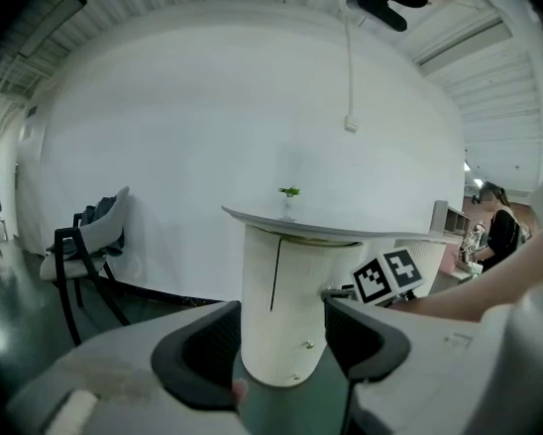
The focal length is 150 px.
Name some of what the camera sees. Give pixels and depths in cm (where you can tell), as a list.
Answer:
- cabinet (284,305): 34.7 cm
- chair (91,246)

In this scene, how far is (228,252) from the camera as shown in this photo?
0.840m

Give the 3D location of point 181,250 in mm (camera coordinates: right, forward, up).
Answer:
(-539, 809, -192)

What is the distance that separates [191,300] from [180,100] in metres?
1.257

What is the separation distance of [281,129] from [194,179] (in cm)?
56.1

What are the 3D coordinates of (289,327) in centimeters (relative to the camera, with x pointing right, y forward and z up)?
(4.9, 35.6, -31.0)

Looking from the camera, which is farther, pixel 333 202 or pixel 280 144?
pixel 333 202

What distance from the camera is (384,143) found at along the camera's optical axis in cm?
84.6

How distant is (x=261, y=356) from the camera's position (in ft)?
1.439

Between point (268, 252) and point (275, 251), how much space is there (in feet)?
0.075

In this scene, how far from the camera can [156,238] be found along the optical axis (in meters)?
0.782

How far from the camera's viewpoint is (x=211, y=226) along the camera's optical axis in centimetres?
80.9

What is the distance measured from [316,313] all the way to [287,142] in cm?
81.6

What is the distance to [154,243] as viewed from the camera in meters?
0.785

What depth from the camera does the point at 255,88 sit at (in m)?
0.720

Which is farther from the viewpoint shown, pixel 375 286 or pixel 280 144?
pixel 280 144

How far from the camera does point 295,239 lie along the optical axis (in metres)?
0.309

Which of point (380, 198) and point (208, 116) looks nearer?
point (208, 116)
